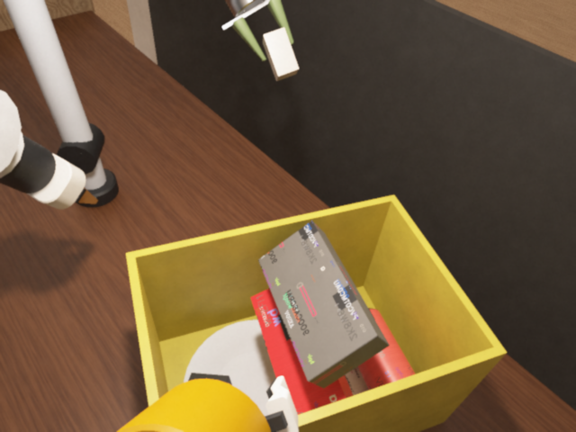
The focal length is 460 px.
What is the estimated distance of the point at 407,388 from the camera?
47.3 cm

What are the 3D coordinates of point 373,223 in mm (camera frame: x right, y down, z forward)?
(128, 12, 687)

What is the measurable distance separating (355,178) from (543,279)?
489mm

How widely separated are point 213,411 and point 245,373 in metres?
0.497

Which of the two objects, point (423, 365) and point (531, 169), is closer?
point (423, 365)

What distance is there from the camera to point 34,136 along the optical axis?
3.424ft

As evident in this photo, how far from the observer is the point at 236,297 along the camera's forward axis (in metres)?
0.703

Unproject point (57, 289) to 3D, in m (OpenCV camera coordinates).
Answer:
(-0.392, 0.125, 0.775)

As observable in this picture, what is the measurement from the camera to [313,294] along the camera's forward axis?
0.546 metres

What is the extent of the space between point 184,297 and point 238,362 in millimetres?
138

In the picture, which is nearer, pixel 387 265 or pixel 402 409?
pixel 402 409

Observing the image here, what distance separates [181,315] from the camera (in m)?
0.687

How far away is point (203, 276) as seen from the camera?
637 mm

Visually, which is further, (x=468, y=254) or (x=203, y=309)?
(x=468, y=254)

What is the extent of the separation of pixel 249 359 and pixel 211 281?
0.489 feet

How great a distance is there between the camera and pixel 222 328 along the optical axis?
71.7cm

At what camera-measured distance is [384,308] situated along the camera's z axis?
754 millimetres
